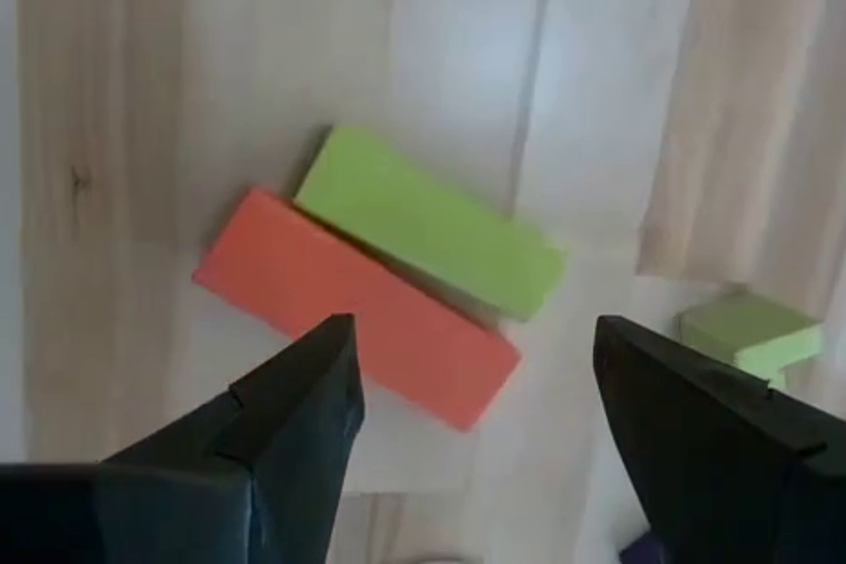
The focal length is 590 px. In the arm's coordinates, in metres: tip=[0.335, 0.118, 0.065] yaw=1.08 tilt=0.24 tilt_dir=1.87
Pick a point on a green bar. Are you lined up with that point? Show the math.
Green bar: at (428, 224)
Where the gripper would land: (433, 272)
Gap right in the picture ≈ -0.001 m
Gap up in the picture ≈ 0.013 m
Picture right, in the arm's axes = (cos(yaw), sin(yaw)) = (cos(1.08), sin(1.08)) = (0.471, 0.882)
Picture up, in the arm's axes = (-sin(yaw), cos(yaw)) = (-0.882, 0.471)
Move = gap right × picture right + gap up × picture up = -0.001 × (0.471, 0.882) + 0.013 × (-0.882, 0.471) = (-0.012, 0.005) m
Target = tip + move = (0.335, 0.118) + (-0.012, 0.005) = (0.323, 0.123) m
Distance to move = √((-0.012)² + 0.005²) = 0.013 m
Lined up (within 0.02 m)? 0.013 < 0.02, so yes
